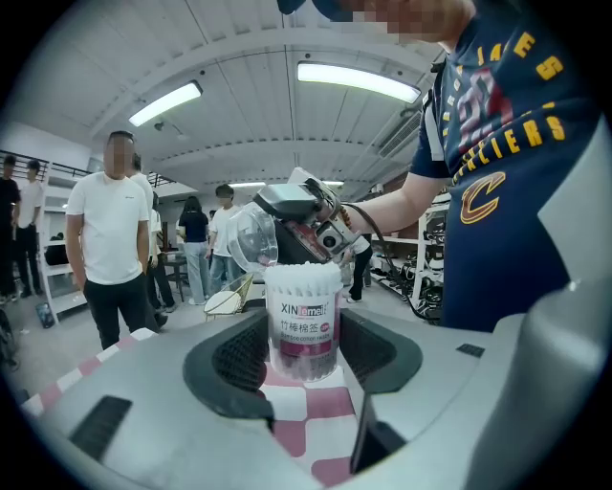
how far away is pixel 273,306 from the camera in this shot
Answer:
Roughly 0.08 m.
Out of pixel 181,300 and pixel 232,166, which is closer in?
Answer:
Pixel 181,300.
Guess how far pixel 392,251 is from the lens.
Answer:
Roughly 2.83 m.
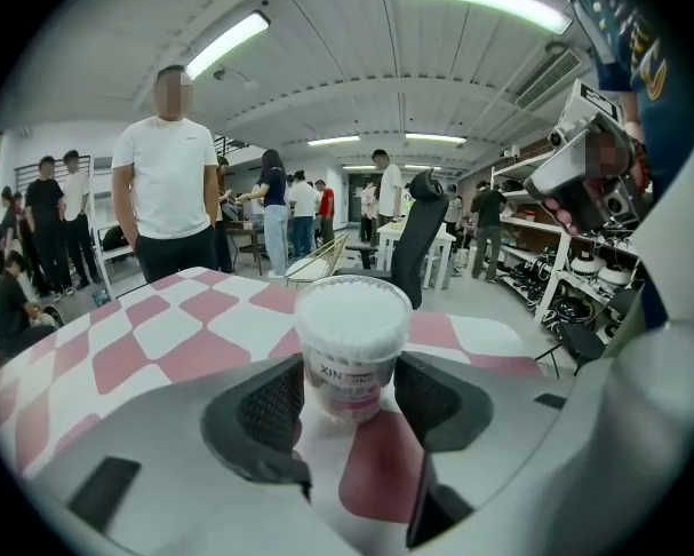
how far away is pixel 369,251 from the camera in this shot
Answer:
Roughly 1.27 m.
Out of pixel 480,341 and pixel 301,193, which is closer in?
Answer:
Pixel 480,341.
Guess how far pixel 404,236 is from the lens.
Answer:
Roughly 1.11 m.
